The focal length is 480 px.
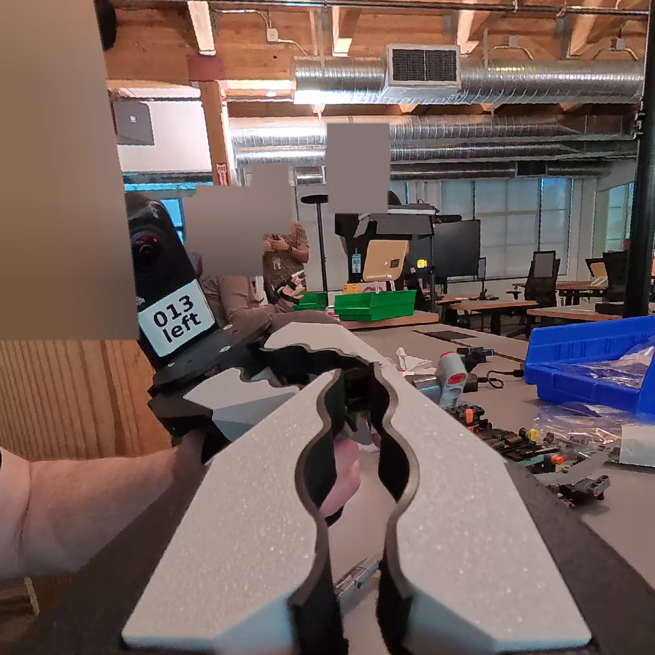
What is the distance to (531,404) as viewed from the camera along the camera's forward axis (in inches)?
26.32

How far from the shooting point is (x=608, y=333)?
717mm

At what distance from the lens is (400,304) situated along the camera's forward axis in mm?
1998

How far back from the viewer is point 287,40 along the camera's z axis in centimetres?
503.9

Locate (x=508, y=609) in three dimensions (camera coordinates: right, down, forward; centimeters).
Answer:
(2.6, 4.0, 5.9)

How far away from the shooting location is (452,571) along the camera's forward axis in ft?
0.216

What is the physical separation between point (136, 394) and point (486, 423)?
17.51 inches

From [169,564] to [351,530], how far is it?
1.028 feet

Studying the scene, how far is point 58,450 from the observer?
1.992 feet

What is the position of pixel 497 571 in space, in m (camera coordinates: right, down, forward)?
(0.026, 0.037, 0.065)

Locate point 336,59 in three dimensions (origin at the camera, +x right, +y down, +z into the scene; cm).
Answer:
(11.0, -229.6, 475.7)

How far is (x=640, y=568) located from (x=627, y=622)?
292 millimetres

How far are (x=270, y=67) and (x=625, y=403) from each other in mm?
5374

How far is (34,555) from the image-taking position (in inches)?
14.49

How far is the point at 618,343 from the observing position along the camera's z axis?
72.2 cm

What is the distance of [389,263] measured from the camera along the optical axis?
8.112ft
